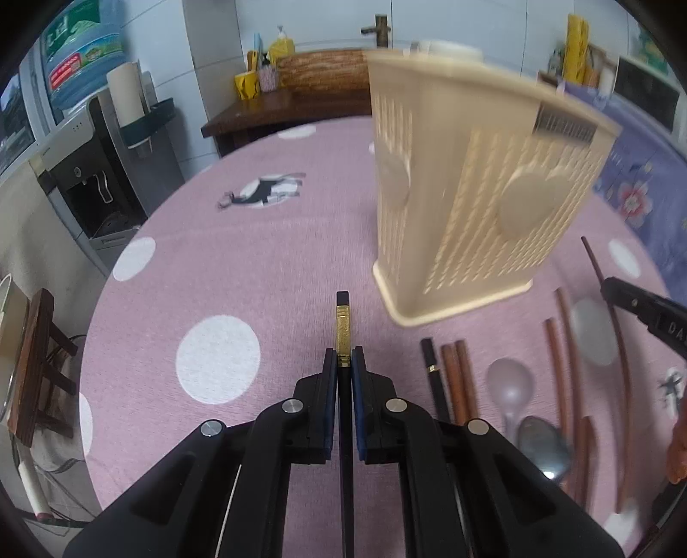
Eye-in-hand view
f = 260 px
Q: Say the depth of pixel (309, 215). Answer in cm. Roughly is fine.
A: The camera is 25 cm from pixel (309, 215).
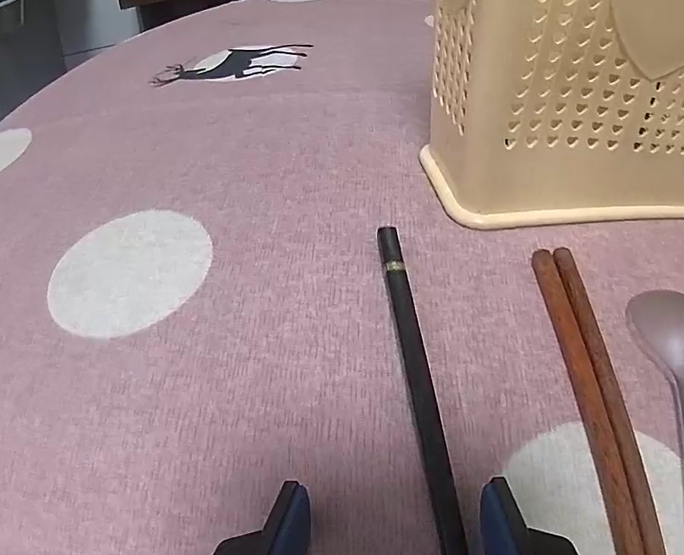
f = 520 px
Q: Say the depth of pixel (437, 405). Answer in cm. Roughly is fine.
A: The camera is 14 cm from pixel (437, 405).
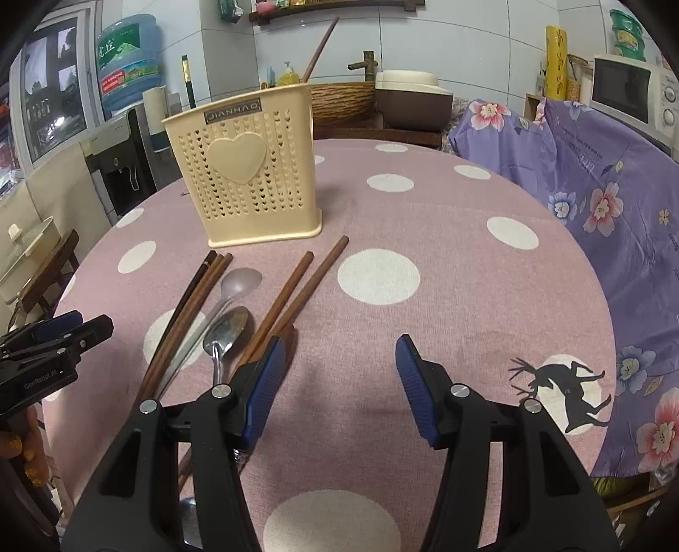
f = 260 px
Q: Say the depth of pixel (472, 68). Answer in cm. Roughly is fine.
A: The camera is 76 cm from pixel (472, 68).
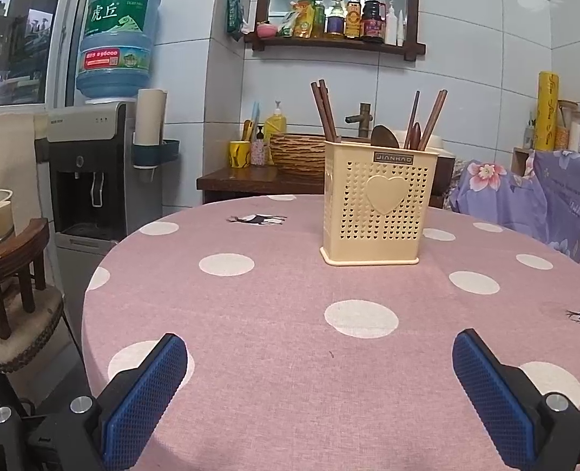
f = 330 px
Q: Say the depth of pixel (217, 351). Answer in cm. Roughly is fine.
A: The camera is 25 cm from pixel (217, 351).
